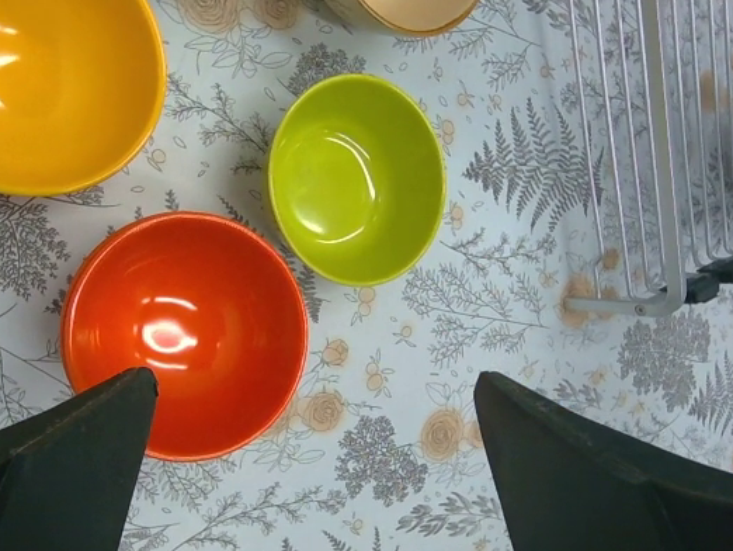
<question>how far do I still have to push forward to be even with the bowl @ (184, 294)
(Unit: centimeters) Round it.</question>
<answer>Roughly 11 centimeters.</answer>
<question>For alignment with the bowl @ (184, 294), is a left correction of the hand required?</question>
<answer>Yes.</answer>
